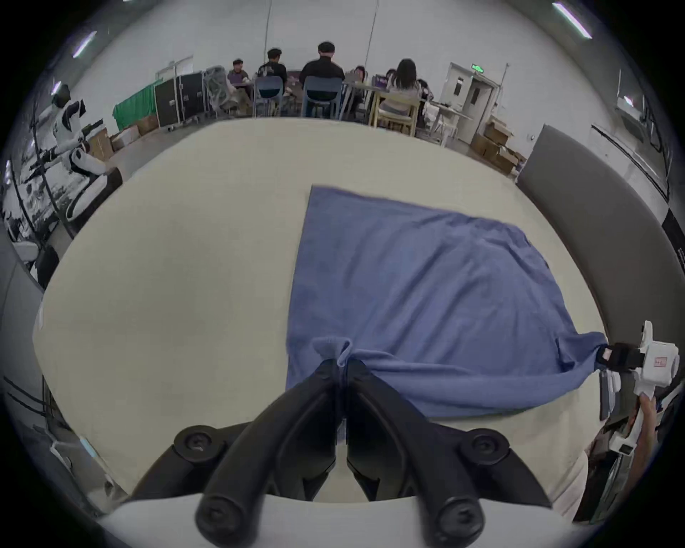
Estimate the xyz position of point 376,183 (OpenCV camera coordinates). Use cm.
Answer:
(8.8, -24.2, 49.4)

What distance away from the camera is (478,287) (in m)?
0.308

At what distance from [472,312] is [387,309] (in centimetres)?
14.8

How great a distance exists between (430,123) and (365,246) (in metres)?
4.873

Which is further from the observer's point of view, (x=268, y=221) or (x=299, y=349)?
(x=268, y=221)

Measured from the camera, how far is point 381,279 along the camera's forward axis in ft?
0.978

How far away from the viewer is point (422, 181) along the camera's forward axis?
0.558 meters

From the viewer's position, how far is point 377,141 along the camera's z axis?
762 millimetres

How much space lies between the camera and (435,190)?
0.536 metres

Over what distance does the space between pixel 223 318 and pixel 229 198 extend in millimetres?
290

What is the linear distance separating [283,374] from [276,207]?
31.2 cm

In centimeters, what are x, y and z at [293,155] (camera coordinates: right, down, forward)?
(-15.4, -37.3, 55.2)

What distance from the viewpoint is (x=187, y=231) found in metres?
0.318

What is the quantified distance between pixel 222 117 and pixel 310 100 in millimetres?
2031

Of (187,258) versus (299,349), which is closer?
(299,349)

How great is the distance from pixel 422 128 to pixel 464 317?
513.5cm

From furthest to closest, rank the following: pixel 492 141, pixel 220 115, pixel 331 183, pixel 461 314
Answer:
pixel 492 141
pixel 220 115
pixel 331 183
pixel 461 314

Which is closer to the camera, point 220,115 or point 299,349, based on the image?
point 299,349

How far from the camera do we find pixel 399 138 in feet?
2.890

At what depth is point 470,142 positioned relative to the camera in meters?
4.364

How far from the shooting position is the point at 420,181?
555 millimetres

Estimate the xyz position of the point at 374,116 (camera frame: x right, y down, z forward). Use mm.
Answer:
(418, -2113, 2152)

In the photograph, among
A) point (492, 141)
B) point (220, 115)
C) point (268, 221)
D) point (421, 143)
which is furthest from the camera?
point (492, 141)
